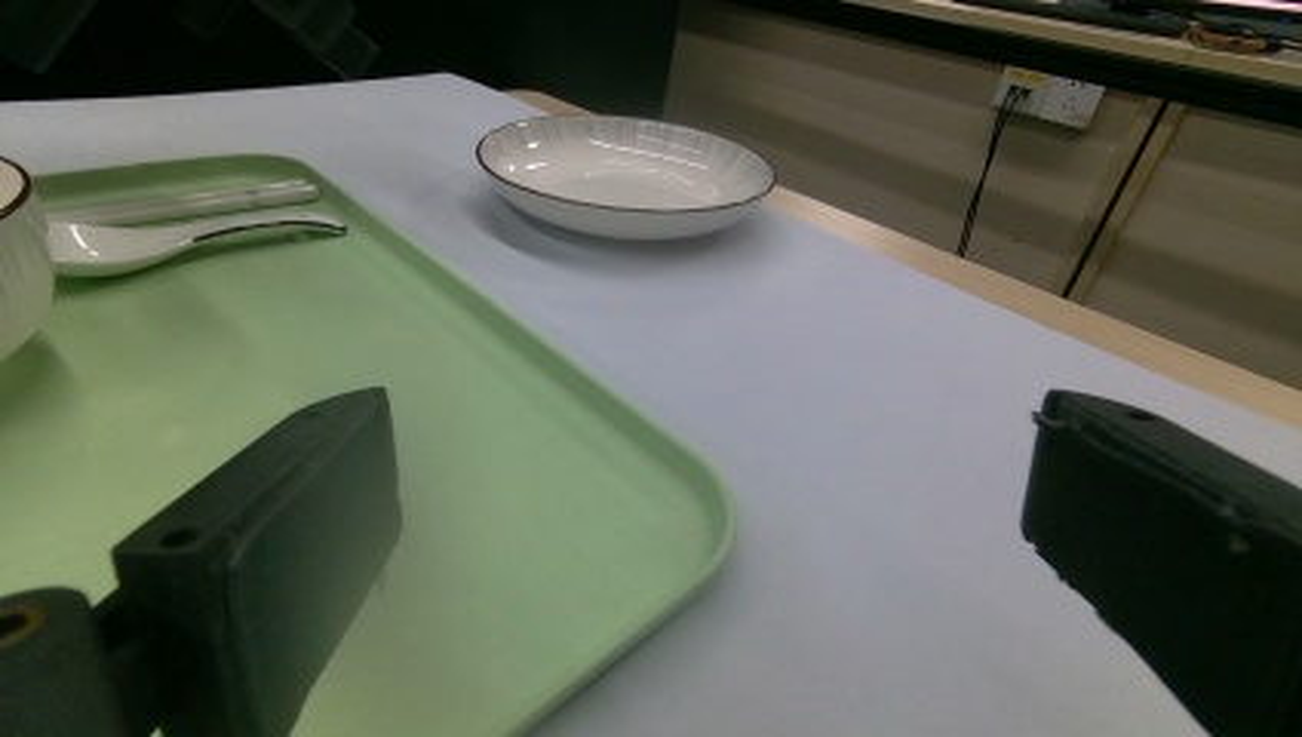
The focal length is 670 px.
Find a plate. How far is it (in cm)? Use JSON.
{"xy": [624, 170], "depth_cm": 46.1}
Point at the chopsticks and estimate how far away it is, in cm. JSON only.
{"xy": [191, 201], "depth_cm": 34.6}
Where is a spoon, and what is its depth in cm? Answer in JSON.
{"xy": [167, 234], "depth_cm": 30.4}
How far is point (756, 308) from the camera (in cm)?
33.0
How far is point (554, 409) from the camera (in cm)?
24.2
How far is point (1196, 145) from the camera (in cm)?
114.5
